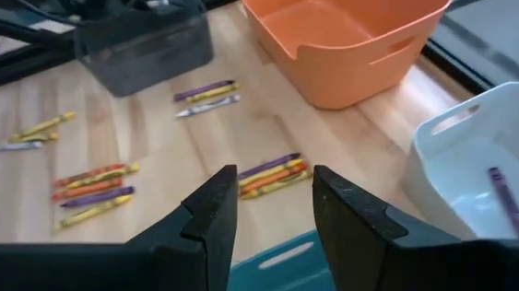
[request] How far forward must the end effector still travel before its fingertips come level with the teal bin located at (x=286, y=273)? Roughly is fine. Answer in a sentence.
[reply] The forward offset of the teal bin located at (x=286, y=273) from the gripper's fingertips along the tool axis is 10 cm.
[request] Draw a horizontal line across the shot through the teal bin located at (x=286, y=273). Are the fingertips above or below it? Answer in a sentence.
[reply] The fingertips appear above the teal bin located at (x=286, y=273) in the shot.
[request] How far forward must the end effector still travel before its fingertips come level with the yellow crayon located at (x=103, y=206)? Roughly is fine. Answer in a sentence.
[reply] The forward offset of the yellow crayon located at (x=103, y=206) from the gripper's fingertips along the tool axis is 20 cm.
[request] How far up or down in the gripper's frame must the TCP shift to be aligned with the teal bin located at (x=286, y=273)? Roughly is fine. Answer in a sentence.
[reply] For the arm to point straight at the teal bin located at (x=286, y=273), its up/down shift in the gripper's own frame is 15 cm down.
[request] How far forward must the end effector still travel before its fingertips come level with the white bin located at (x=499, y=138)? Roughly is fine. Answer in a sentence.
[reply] The forward offset of the white bin located at (x=499, y=138) from the gripper's fingertips along the tool axis is 20 cm.
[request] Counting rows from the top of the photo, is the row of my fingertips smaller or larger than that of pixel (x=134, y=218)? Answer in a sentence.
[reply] The row number is smaller for the fingertips.
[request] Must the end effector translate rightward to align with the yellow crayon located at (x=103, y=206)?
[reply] no
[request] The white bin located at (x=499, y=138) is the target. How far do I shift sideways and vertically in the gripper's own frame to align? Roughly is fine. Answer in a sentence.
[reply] The sideways and vertical offset from the gripper's axis to the white bin located at (x=499, y=138) is 26 cm to the right and 6 cm down.
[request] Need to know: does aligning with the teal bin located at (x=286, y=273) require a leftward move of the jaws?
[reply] no
